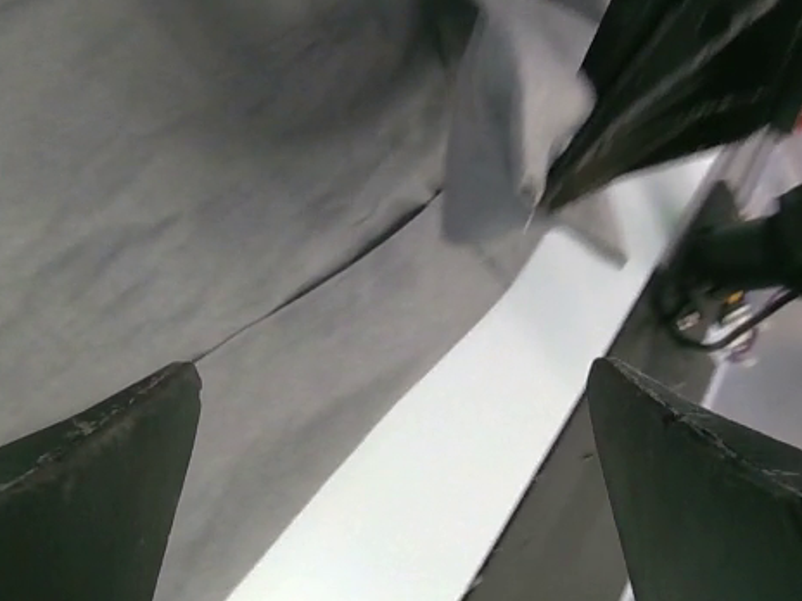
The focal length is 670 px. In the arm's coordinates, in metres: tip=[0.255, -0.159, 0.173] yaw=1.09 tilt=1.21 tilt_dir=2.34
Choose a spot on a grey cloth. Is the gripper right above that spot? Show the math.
Grey cloth: pixel (144, 107)
Spot straight below the gripper: (146, 389)
Error right in the image ~ -0.009 m
Error up in the image ~ 0.122 m
Image right, in the arm's axes = (cos(yaw), sin(yaw)) = (cos(1.09), sin(1.09)) = (0.462, 0.887)
Image up, in the arm's axes = (-sin(yaw), cos(yaw)) = (-0.887, 0.462)
Move = error right * image right + error up * image up = -0.009 * (0.462, 0.887) + 0.122 * (-0.887, 0.462) = (-0.112, 0.048) m
Target = tip + move = (0.255, -0.159) + (-0.112, 0.048) = (0.143, -0.111) m
Distance to move = sqrt((-0.112)**2 + 0.048**2) = 0.122 m
Lined up (within 0.02 m)? 0.122 >= 0.02, so no
